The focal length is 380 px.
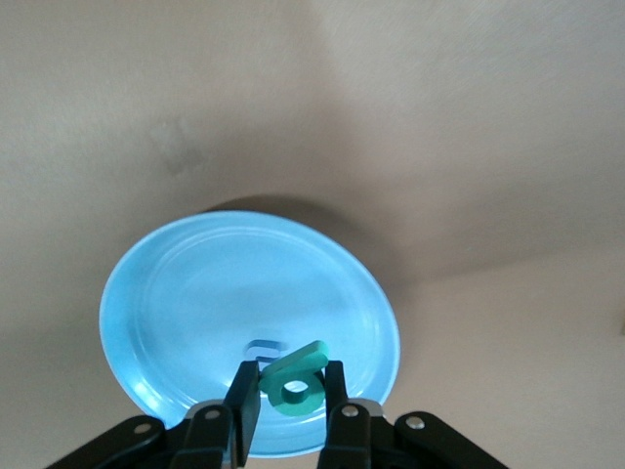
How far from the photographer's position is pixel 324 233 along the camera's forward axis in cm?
23.8

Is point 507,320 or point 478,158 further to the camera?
point 507,320

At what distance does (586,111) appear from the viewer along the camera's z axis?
204 millimetres

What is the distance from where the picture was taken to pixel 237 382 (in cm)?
14.1

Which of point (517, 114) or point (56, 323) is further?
point (56, 323)

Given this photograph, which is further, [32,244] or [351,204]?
[32,244]

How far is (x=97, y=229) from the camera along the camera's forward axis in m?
0.24

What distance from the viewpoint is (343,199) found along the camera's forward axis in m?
0.23

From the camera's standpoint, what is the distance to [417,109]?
208mm

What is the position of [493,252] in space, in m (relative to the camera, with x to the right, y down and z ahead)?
(0.112, 0.009, 0.238)

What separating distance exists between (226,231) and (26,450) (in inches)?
11.64

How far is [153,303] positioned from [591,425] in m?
0.34

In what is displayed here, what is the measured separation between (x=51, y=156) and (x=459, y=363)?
0.30m

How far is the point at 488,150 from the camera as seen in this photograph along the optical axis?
0.705 ft

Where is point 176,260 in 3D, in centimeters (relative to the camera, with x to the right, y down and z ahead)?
(-8.9, 1.4, 24.0)

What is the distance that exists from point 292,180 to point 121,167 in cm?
10.4

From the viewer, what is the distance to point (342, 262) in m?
0.23

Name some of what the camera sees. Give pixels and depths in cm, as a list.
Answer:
- blue plate (186, 304): 25.7 cm
